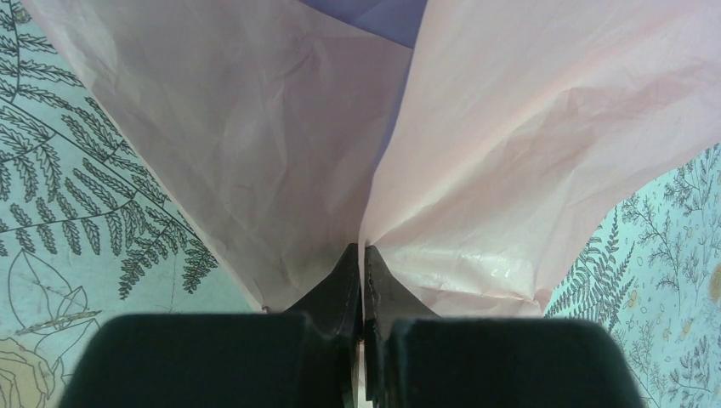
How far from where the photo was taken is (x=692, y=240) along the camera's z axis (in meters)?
0.32

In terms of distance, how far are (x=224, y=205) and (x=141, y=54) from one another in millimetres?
51

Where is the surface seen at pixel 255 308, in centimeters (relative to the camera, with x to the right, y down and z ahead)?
(-4.0, 3.7, 13.6)

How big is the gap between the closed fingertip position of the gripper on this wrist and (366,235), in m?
0.008

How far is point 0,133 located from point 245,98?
65 millimetres

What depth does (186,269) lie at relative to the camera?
124 millimetres

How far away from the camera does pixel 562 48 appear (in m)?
0.17

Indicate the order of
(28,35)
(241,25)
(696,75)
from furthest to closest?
(696,75), (241,25), (28,35)

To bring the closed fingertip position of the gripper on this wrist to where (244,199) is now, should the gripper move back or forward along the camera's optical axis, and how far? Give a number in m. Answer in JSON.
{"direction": "back", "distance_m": 0.021}

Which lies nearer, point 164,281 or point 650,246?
point 164,281

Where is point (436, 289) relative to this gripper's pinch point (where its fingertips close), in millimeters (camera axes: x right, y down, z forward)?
(33, 18, 14)

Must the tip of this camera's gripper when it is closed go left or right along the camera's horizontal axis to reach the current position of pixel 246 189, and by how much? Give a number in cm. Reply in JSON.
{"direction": "left", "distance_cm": 4.0}

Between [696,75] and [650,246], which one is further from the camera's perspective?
[650,246]

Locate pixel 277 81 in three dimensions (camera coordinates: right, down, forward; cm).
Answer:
(-3.0, -4.4, 12.8)

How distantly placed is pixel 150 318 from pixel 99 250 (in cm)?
9.8

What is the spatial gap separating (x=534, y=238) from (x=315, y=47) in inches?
5.20

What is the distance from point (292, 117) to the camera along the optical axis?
0.13 m

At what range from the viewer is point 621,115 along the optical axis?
7.30 inches

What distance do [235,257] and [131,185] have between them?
0.131ft

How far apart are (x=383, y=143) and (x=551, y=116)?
0.09 m

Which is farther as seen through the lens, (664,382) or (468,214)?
(664,382)

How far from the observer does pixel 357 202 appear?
0.15 m

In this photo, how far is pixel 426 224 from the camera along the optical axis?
15.8 centimetres

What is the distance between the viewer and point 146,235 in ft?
0.38

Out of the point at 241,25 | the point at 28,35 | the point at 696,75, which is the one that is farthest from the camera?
the point at 696,75

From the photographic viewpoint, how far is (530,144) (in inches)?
6.71

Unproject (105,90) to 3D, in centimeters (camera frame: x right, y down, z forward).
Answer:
(-7.5, -3.4, 10.6)
